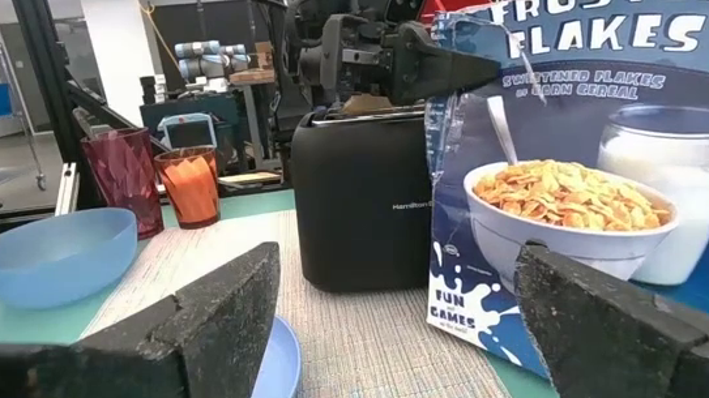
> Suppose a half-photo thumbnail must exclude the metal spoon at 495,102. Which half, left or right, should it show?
left
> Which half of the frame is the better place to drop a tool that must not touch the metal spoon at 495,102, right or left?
left
